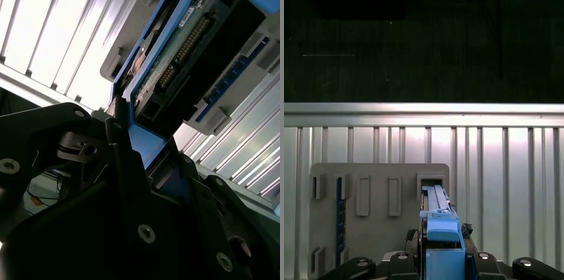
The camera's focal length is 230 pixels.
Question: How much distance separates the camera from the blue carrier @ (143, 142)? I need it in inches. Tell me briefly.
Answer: Somewhere near 5.4 in.

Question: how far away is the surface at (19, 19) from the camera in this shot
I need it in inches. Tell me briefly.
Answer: Somewhere near 11.3 in.

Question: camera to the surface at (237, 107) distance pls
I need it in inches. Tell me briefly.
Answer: Roughly 14.4 in.

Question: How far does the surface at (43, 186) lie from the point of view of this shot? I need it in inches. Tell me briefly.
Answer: 52.9 in or so.

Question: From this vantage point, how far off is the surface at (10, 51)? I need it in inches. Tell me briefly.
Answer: Estimated at 12.1 in.

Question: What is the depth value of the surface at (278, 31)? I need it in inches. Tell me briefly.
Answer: 11.9 in from the camera.

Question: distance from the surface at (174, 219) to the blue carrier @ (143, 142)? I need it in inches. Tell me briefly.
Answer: About 2.2 in apart.

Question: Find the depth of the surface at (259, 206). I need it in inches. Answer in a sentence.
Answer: I'd estimate 19.5 in.

